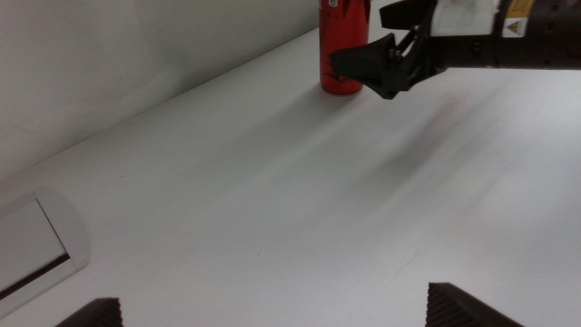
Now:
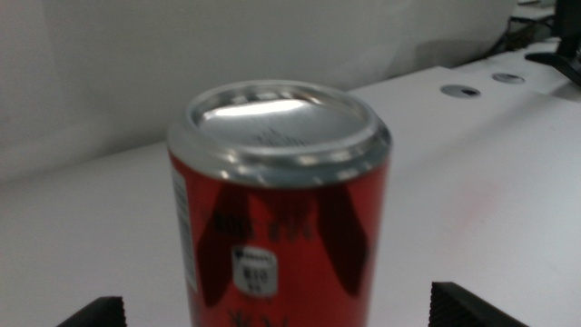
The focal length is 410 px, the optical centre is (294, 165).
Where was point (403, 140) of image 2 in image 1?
hidden
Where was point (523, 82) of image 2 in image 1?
out of view
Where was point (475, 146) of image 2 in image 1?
hidden
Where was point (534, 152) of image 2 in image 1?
hidden
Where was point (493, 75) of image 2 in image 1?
out of view
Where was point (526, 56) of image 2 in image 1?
out of view
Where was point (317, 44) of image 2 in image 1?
out of view
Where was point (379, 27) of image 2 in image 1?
out of view
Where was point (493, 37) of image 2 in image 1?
out of view
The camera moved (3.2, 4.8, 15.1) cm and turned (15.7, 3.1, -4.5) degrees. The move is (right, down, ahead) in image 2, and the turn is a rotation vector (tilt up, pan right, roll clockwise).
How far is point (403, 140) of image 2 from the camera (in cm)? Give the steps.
In image 1: hidden, so can't triangulate
Depth ~ 43.3 cm
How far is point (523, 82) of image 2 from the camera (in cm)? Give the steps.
In image 1: out of view, so can't triangulate
Depth ~ 61.3 cm
